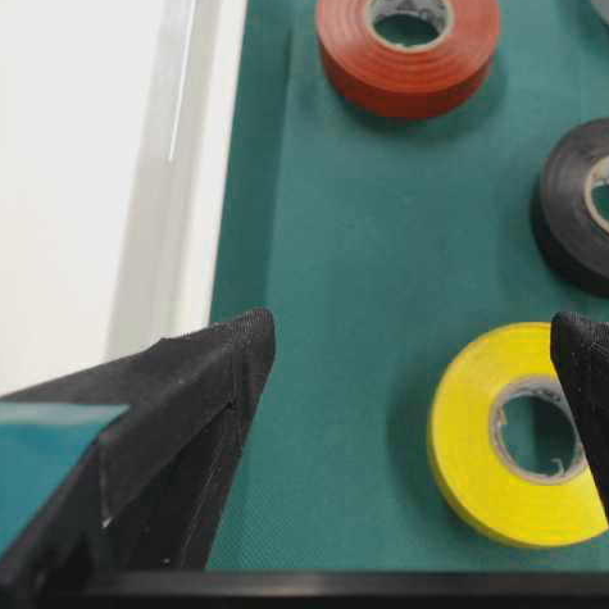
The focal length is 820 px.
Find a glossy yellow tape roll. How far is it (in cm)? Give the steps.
Location: (518, 507)
Endpoints: (474, 341), (535, 547)
Size in pixels = √((535 − 474)² + (547 − 341)²) = 215 px
Physical size ≈ 6.9 cm
Distance from the camera = focal length × physical size / size in pixels = 820 × 6.9 / 215 = 26.3 cm
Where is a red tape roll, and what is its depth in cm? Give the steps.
Location: (419, 82)
Endpoints: (322, 56), (492, 56)
Size in pixels = 492 − 322 = 170 px
Physical size ≈ 6.7 cm
Distance from the camera = focal length × physical size / size in pixels = 820 × 6.7 / 170 = 32.3 cm
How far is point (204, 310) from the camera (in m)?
0.249
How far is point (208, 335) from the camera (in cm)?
14.2
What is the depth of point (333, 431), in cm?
28.1
